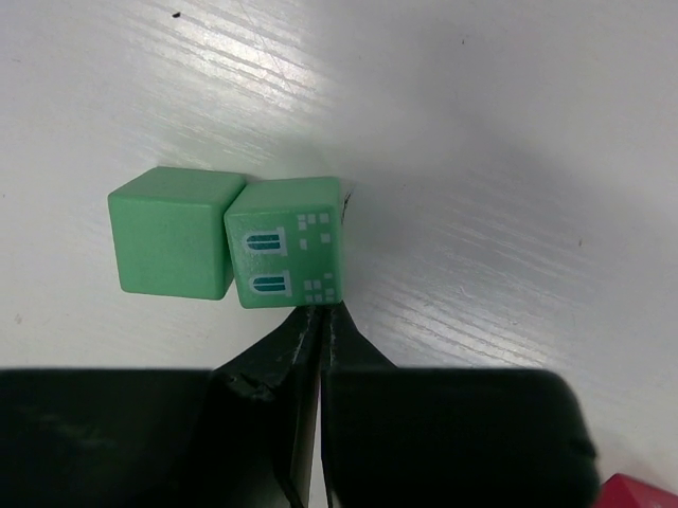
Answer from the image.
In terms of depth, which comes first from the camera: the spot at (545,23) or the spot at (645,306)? spot at (545,23)
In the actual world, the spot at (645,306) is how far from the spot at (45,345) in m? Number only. 0.228
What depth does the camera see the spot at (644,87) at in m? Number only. 0.119
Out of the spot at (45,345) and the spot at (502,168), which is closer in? spot at (502,168)
